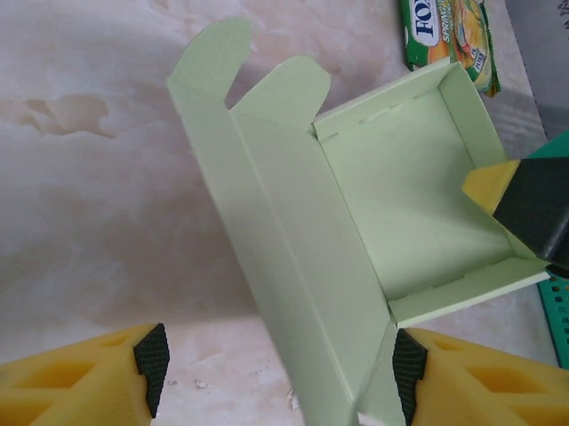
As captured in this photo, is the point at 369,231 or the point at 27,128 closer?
the point at 27,128

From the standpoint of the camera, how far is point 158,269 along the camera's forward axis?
198mm

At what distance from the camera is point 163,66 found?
0.762 ft

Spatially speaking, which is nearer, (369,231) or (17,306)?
(17,306)

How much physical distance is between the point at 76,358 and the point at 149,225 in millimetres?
136

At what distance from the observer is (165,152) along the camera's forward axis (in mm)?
218

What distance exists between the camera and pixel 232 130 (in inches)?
5.69

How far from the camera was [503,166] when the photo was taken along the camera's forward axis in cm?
20.8

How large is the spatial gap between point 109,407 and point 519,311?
408 mm

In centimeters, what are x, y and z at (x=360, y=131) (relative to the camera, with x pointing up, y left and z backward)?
(6.5, -6.3, -27.0)

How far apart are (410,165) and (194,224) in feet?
0.54

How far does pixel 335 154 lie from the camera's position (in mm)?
275

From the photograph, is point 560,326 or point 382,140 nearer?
point 382,140

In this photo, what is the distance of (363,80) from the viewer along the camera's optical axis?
33.0 cm

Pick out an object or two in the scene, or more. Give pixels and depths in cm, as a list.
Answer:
- pale green paper box (400, 195): 26.3 cm

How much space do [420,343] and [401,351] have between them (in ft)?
0.04

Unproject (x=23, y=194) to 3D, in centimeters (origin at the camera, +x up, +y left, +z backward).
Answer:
(1.1, 12.9, -17.5)

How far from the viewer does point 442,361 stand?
7.1cm
